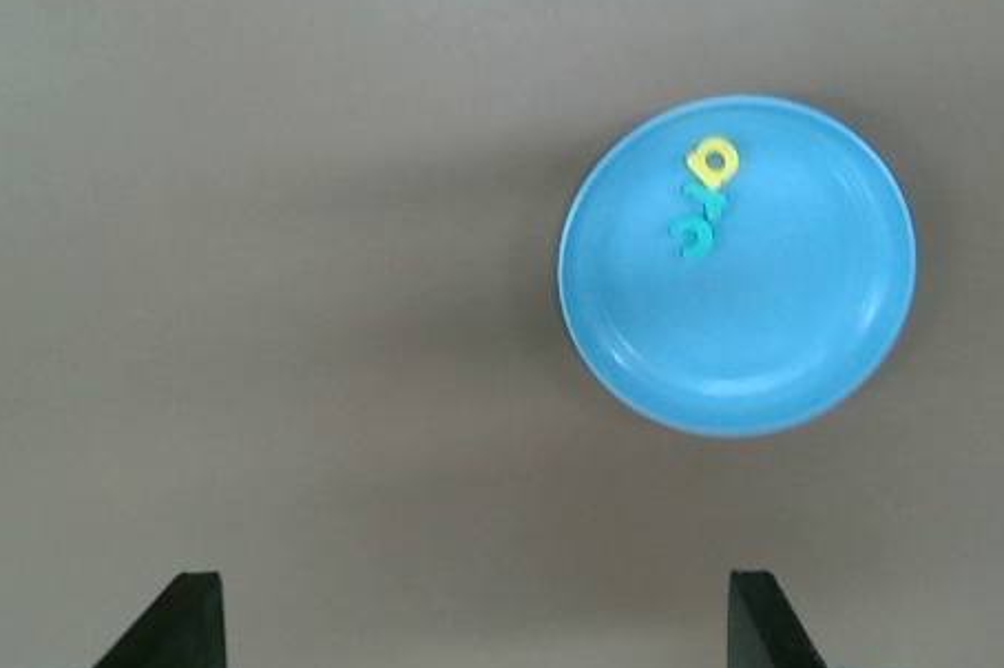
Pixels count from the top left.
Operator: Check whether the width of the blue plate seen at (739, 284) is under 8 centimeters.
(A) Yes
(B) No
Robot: (B)
